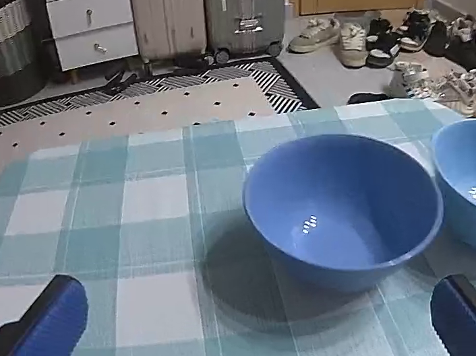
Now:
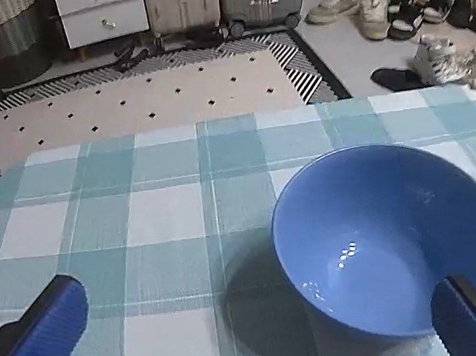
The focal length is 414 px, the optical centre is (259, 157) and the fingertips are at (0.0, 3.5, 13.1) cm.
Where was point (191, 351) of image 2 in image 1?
[175, 306]
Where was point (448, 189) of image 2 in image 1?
[394, 169]
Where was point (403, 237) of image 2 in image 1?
[359, 214]
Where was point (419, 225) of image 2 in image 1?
[370, 201]
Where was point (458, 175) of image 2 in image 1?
[402, 157]
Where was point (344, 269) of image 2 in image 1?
[307, 234]
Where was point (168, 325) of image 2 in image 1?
[155, 285]
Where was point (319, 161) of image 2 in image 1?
[285, 146]
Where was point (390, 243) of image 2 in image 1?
[348, 220]
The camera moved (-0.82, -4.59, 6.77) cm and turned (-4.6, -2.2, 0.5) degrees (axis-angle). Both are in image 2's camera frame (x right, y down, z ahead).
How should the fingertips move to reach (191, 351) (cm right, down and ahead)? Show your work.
Match in image 1: (175, 306)
Lens distortion: too large to triangulate
Estimated depth ≈ 29.1 cm
Right of the camera ≈ -5.2 cm
Down from the camera ≈ 15.0 cm
From the fingertips = (right, down, depth) - fingertips = (-5.2, 15.0, 29.1) - (0.0, 3.5, 13.1) = (-5.2, 11.5, 16.0) cm
Between the fingers? no
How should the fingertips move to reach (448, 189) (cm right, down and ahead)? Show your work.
Match in image 1: (394, 169)
Lens distortion: noticeable, but triangulation still works here
With the camera's turn undone = (394, 169) rotated by (4.6, 2.2, -0.5) degrees = (412, 134)
Parallax in y = 134 - 189 = -55 px
Pixels from centre = 134 - 157 = -23 px
Depth = (focal length · move down - pixels from centre · move ahead) / parallax = (414 · (-4.59) - (-23) · 6.77) / (-55) = (-1900.26 - (-155.71)) / (-55) = -1744.55 / (-55) = 31.7 cm
Right of the camera ≈ 15.6 cm
Down from the camera ≈ 2.7 cm
From the fingertips = (right, down, depth) - fingertips = (15.6, 2.7, 31.7) - (0.0, 3.5, 13.1) = (15.6, -0.8, 18.6) cm
Between the fingers? no
